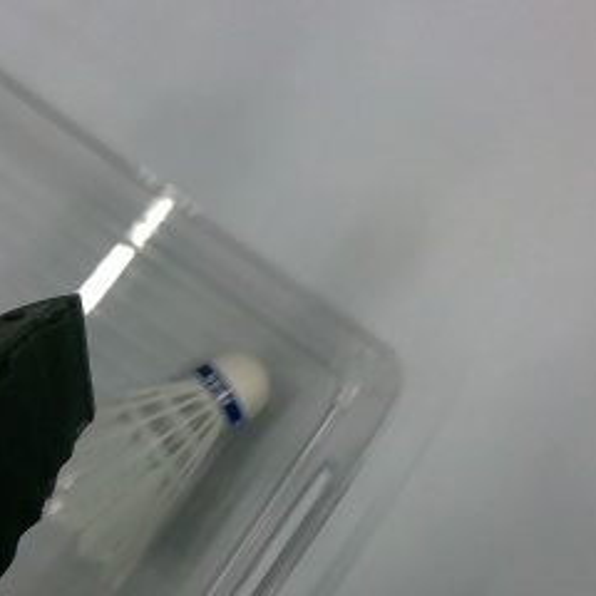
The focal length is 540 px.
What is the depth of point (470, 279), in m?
0.226
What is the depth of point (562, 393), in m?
0.221
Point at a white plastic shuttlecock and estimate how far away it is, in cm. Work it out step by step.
Location: (132, 470)
Opposite edges: (79, 531), (225, 352)
Span in the image = sqrt((225 - 79)^2 + (531 - 352)^2) = 231 px
Real span: about 7.7 cm
Depth = focal length * real span / span in the image = 540 * 7.7 / 231 = 18.0 cm
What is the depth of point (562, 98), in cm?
24.3
